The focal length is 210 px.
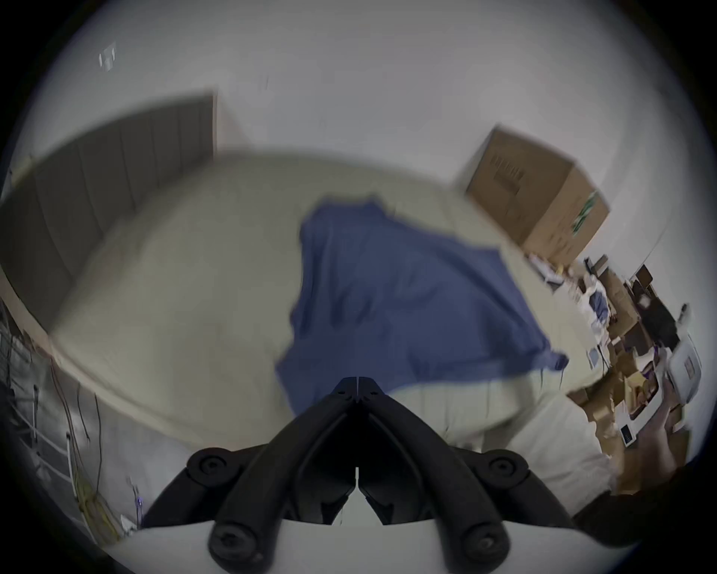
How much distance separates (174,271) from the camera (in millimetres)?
273

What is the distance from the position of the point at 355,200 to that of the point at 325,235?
0.197 metres

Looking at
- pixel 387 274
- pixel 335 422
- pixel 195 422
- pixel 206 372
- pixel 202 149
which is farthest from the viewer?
pixel 202 149

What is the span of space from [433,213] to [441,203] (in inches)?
4.89

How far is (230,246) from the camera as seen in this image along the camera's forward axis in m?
0.336

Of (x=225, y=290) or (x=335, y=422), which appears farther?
(x=225, y=290)

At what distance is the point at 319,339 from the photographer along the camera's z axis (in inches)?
10.80

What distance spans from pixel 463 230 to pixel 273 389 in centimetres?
64.9

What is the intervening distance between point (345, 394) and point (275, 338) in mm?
207

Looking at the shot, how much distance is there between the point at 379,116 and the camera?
2.722ft

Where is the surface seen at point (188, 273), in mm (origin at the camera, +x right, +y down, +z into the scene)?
(-285, -24, 280)

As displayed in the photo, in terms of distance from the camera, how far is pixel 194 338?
0.229 metres

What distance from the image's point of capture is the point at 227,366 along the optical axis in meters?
0.224

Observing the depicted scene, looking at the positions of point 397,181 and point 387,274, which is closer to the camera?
point 387,274

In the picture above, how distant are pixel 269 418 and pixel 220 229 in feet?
1.160

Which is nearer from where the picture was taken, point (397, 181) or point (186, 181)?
point (186, 181)

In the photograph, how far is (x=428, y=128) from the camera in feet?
2.861

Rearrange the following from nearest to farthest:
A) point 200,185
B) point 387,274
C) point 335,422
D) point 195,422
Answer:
point 335,422, point 195,422, point 387,274, point 200,185

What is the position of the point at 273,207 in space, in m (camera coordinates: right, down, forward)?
(-0.193, -0.181, 0.431)

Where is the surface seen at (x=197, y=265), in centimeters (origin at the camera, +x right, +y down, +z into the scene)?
(-27.6, -3.8, 29.5)

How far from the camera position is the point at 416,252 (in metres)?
0.434

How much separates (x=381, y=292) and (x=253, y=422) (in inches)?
10.38

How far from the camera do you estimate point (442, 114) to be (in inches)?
31.65
